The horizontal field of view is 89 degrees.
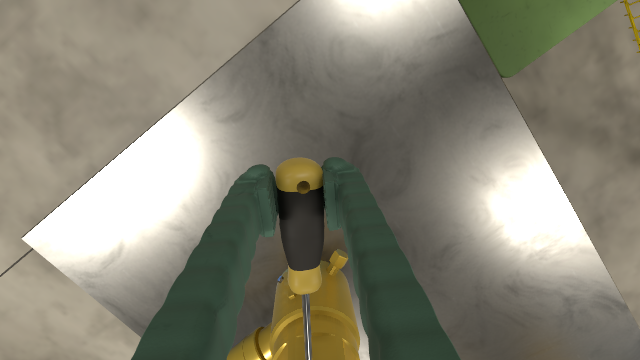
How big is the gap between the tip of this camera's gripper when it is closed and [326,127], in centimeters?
24.8

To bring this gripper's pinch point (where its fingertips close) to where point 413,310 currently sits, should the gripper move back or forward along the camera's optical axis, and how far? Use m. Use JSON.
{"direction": "back", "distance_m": 0.143}

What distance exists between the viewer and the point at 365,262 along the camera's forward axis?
0.12 metres

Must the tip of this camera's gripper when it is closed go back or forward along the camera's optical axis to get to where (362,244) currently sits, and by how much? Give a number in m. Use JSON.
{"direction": "back", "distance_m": 0.106}

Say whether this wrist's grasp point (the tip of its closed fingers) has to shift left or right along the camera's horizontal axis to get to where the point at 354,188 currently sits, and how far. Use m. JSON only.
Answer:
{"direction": "right", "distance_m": 0.034}

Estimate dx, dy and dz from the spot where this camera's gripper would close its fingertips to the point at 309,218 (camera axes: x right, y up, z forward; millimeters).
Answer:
(8, -18, -12)

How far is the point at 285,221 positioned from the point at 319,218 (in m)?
0.02

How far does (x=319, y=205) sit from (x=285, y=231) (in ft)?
0.10

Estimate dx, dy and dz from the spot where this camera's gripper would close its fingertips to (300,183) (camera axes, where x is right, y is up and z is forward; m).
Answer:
(0.001, 0.005, -0.003)

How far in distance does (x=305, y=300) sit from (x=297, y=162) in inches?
4.54

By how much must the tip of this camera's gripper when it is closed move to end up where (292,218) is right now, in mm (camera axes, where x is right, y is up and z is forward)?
(-4, -18, -14)

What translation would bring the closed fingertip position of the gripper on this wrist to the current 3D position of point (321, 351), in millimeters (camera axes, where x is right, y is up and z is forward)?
(16, -172, 112)

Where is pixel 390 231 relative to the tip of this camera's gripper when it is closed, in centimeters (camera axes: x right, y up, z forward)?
(4.3, -1.3, -9.9)

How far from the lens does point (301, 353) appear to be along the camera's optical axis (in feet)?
1.13

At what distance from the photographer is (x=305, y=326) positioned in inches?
10.66

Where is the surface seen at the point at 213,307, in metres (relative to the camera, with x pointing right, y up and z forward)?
(-0.034, -0.040, 0.104)

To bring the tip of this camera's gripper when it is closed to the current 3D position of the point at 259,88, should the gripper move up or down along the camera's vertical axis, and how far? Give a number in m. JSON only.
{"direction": "up", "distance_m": 0.132}

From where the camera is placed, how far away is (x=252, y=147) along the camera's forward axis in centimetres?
46.9

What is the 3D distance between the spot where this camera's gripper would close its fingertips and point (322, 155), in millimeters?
249

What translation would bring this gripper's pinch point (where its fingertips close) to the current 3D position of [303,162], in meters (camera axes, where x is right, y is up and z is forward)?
(0.004, 0.019, -0.016)
